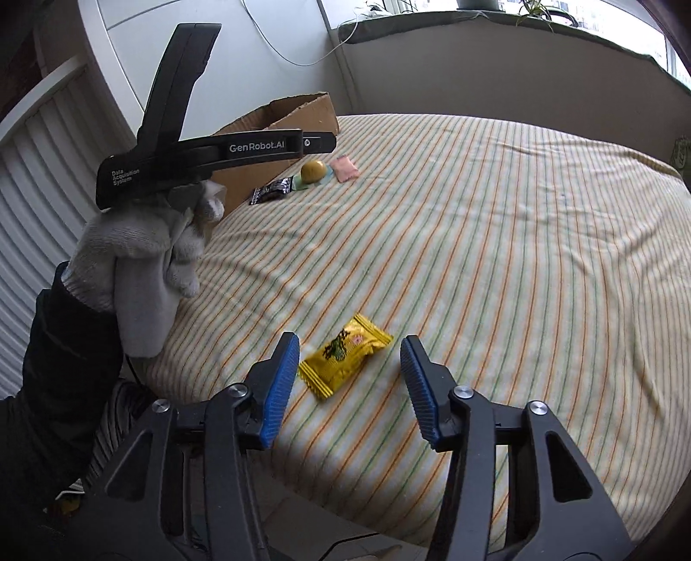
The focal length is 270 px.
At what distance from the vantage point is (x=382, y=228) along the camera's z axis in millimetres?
193

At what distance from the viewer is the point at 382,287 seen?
16.0 centimetres

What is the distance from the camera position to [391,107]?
28.57 inches

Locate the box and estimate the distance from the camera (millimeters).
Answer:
(304, 115), 285 millimeters

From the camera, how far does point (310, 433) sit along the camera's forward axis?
113mm

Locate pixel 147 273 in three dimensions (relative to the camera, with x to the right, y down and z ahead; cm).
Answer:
(-13.2, 0.1, 14.1)

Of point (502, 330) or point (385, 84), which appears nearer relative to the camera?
point (502, 330)

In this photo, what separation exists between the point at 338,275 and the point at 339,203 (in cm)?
8.4

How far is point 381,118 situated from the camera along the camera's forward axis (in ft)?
1.119

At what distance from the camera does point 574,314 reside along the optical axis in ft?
0.359

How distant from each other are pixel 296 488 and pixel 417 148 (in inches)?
12.42

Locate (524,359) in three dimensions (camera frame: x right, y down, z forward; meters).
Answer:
(0.089, 0.044, 0.107)

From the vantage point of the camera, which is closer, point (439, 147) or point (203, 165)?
point (203, 165)

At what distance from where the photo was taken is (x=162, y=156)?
0.343ft

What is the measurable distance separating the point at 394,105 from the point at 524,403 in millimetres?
864

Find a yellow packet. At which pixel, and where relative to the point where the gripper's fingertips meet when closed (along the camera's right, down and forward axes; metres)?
(346, 354), offset (-0.002, 0.005, 0.000)

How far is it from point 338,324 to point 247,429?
3.66 inches

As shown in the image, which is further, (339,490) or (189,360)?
(189,360)

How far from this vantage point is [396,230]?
189 mm
